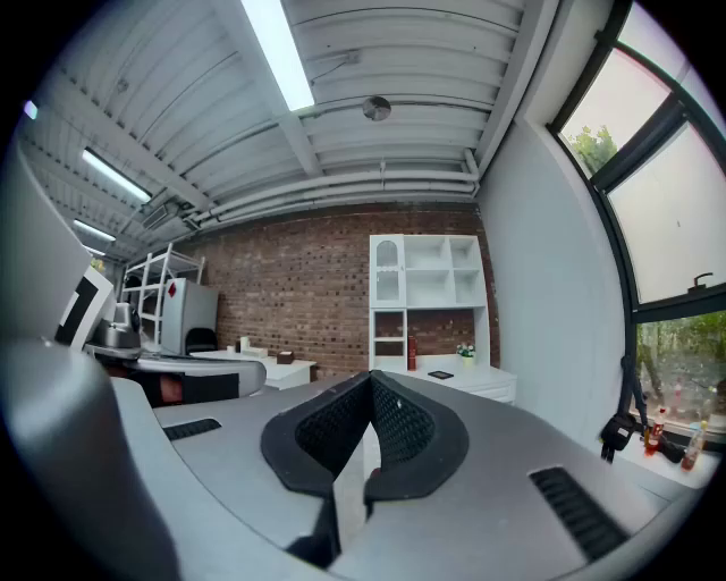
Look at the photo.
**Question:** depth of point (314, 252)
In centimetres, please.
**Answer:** Depth: 184.4 centimetres.

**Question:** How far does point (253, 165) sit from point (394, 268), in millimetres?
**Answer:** Roughly 2077 millimetres in a straight line.

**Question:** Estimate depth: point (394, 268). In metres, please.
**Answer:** Maybe 1.379 metres.

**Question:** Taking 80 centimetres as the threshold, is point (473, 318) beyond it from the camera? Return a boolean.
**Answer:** true

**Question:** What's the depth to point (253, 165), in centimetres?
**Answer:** Its depth is about 154.5 centimetres.

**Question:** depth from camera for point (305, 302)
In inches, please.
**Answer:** Maybe 68.7 inches.

